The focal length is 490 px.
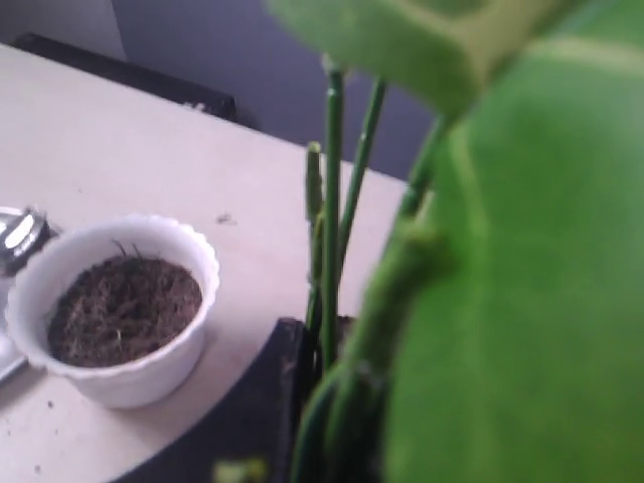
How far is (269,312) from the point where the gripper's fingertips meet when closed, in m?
0.303

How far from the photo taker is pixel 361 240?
1.617 feet

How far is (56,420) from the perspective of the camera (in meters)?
0.336

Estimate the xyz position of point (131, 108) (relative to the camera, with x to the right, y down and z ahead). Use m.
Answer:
(-0.245, -0.146, 0.647)

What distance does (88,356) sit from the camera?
1.015 ft

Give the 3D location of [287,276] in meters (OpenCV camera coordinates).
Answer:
(-0.031, 0.050, 0.452)

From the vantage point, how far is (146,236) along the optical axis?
360mm

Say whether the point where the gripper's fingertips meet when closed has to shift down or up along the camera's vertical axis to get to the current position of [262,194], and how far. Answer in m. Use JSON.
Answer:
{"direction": "up", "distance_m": 0.060}

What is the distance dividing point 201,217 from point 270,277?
0.107 metres

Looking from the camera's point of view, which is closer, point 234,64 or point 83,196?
point 83,196

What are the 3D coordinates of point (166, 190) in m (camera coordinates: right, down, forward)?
(-0.166, -0.033, 0.535)

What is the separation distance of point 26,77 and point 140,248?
1.548ft

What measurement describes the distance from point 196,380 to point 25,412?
113mm

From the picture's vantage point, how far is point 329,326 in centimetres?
10.7

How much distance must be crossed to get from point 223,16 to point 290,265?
1.928ft

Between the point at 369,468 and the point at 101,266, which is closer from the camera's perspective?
the point at 369,468

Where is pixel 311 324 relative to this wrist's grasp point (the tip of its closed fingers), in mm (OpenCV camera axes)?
(-2, -9, -9)

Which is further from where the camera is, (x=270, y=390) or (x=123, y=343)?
(x=123, y=343)

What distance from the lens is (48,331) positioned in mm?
320

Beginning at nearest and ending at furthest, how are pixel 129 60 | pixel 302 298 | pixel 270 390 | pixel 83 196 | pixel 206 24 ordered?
pixel 270 390 < pixel 302 298 < pixel 83 196 < pixel 206 24 < pixel 129 60

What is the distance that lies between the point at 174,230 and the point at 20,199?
0.260 m

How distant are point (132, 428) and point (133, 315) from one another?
76mm

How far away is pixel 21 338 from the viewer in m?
0.287

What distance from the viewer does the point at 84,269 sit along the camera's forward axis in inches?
13.79

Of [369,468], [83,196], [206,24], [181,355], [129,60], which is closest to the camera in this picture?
[369,468]

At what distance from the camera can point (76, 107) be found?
64.0 centimetres

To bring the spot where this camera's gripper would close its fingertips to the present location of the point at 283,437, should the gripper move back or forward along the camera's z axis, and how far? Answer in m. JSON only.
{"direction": "back", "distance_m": 0.052}
